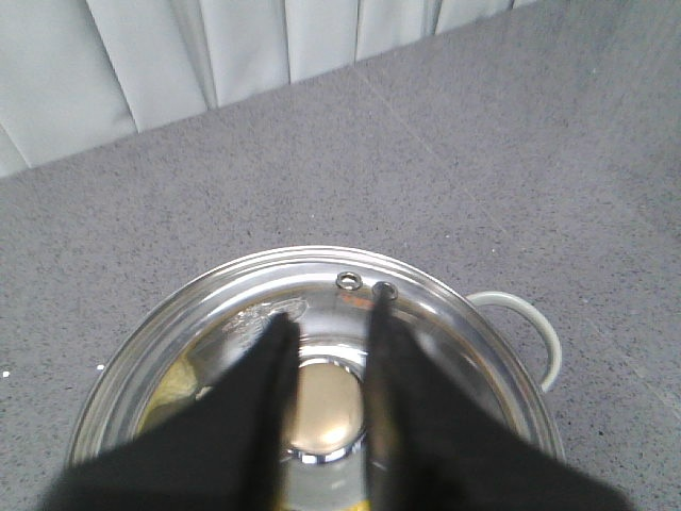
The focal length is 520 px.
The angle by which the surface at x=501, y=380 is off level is 41°.
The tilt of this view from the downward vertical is 35°.
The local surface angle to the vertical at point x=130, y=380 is 42°.
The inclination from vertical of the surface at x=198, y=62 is 3°.
